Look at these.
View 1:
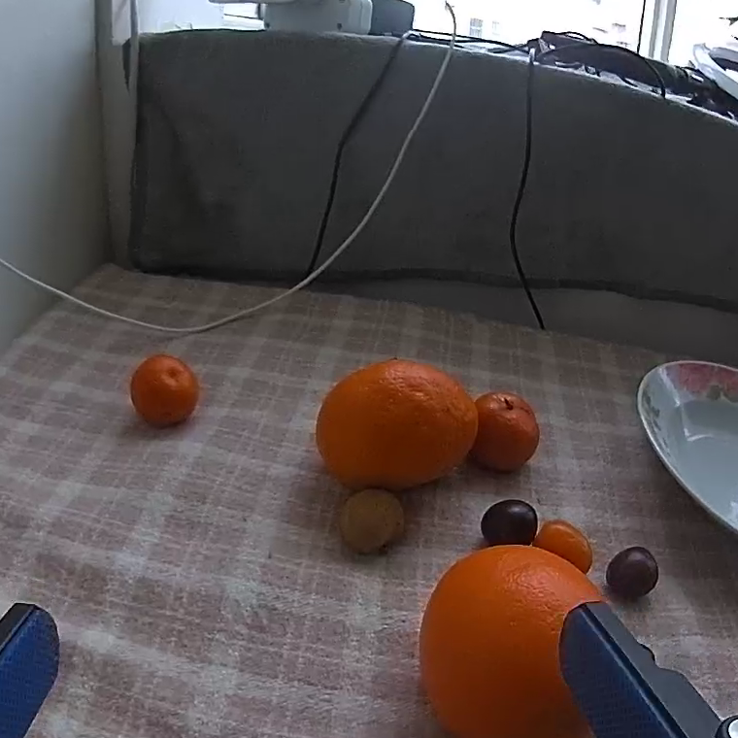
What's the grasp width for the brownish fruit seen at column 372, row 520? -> 1.1 inches
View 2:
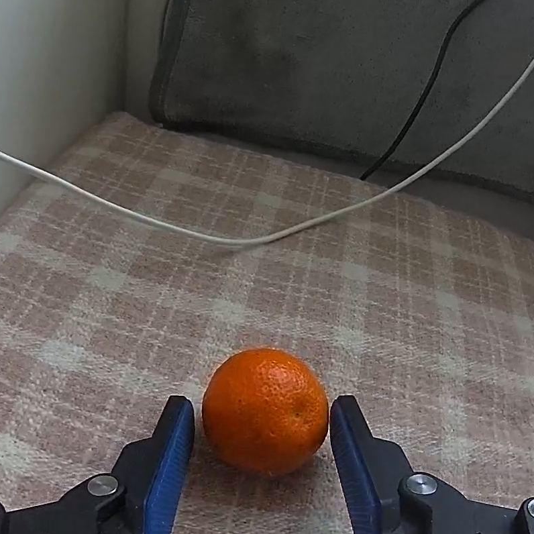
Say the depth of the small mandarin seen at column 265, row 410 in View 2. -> 4.1 inches
